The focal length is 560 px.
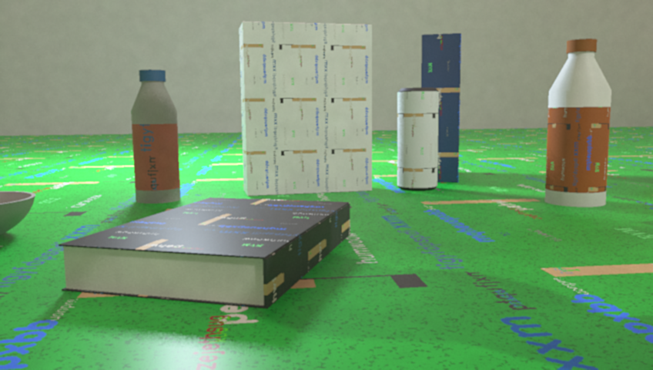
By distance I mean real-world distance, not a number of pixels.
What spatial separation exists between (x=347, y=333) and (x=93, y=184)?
0.692m

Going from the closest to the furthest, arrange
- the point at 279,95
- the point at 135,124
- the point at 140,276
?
1. the point at 140,276
2. the point at 135,124
3. the point at 279,95

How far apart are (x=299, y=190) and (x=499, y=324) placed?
1.546 feet

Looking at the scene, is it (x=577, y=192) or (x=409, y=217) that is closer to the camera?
(x=409, y=217)

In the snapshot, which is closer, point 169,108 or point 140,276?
point 140,276

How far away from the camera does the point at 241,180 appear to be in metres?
0.878

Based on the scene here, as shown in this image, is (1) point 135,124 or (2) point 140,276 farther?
(1) point 135,124

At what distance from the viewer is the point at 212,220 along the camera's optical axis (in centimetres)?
40.0

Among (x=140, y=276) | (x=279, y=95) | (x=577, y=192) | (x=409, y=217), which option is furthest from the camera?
(x=279, y=95)

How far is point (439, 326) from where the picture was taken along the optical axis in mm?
271

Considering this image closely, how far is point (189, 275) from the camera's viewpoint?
0.310m

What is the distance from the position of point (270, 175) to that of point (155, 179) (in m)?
0.141

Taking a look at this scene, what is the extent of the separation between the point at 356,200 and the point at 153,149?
244 mm

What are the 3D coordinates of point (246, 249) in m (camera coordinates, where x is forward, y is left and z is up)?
(0.312, 0.045, -0.036)

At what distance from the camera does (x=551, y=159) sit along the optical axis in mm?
621

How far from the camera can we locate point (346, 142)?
28.76 inches

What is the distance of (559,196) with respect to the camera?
0.615 m

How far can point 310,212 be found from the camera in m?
0.427

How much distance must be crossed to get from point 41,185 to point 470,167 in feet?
2.377

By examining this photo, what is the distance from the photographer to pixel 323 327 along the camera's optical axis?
0.271 m

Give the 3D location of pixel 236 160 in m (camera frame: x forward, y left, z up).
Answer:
(1.264, 0.203, 0.054)

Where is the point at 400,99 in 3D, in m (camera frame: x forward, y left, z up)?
(0.738, -0.096, 0.111)

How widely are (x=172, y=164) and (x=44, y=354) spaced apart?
17.28 inches
